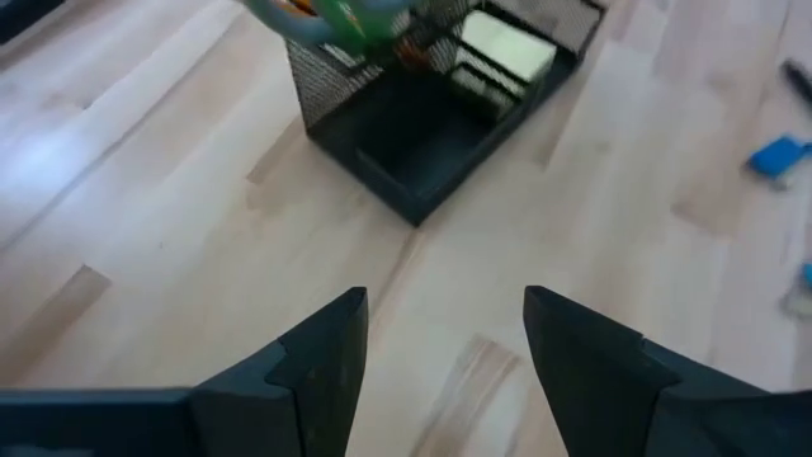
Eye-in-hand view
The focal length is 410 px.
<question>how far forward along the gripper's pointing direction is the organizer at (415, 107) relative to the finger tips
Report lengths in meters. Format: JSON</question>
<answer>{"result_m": 0.218}</answer>
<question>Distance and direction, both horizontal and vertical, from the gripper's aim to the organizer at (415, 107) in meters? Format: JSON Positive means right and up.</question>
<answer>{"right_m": -0.007, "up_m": 0.039}</answer>
